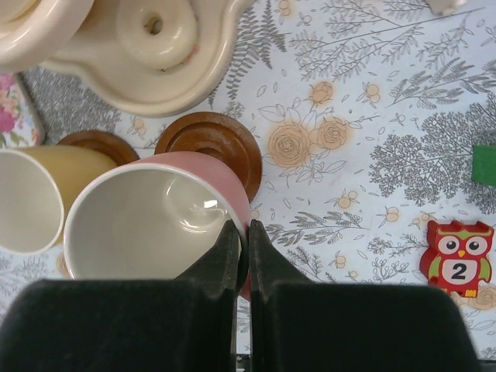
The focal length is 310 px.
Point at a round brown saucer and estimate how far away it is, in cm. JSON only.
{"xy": [210, 146], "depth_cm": 29.5}
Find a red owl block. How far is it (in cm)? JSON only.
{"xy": [457, 260], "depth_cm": 27.5}
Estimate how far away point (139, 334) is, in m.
0.03
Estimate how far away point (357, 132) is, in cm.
28.1
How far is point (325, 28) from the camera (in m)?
0.27
